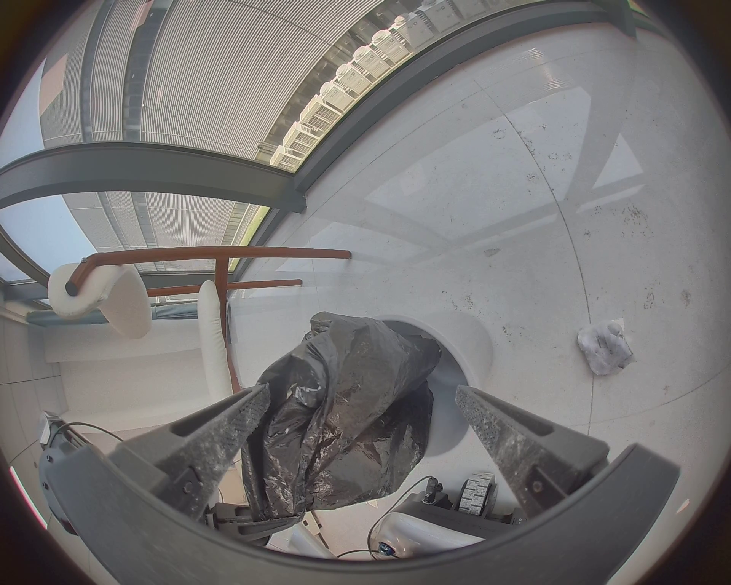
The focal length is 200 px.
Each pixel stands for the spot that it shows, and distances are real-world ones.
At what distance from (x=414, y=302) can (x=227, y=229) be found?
1.247 m

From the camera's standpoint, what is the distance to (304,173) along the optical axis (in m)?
0.752

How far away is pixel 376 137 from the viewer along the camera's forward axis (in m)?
0.549

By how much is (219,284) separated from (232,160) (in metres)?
0.576

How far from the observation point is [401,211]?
511mm

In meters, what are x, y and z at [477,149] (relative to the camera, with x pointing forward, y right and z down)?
(0.352, 0.260, -0.330)

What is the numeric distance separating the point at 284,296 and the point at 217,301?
66.9 cm

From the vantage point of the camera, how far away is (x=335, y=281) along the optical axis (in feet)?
2.337

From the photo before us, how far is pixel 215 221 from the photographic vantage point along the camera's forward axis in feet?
3.176

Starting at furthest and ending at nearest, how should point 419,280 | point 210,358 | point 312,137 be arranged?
point 312,137
point 419,280
point 210,358

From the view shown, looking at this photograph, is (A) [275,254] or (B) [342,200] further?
(B) [342,200]

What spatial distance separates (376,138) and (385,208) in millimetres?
266

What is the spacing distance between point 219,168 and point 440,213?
797mm

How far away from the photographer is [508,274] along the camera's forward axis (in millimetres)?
343

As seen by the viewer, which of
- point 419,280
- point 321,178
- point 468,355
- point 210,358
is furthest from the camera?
point 321,178

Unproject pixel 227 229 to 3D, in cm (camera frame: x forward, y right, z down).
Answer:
(108.1, -87.8, -41.1)

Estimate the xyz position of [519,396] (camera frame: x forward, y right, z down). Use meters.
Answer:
(0.321, 0.329, 0.218)

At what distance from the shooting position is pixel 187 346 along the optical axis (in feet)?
6.538

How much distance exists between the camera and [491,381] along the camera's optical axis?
0.367m

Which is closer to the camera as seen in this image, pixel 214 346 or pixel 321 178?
pixel 214 346

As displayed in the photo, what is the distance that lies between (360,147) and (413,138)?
221mm

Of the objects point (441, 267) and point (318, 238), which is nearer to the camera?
point (441, 267)

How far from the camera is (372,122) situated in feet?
1.727
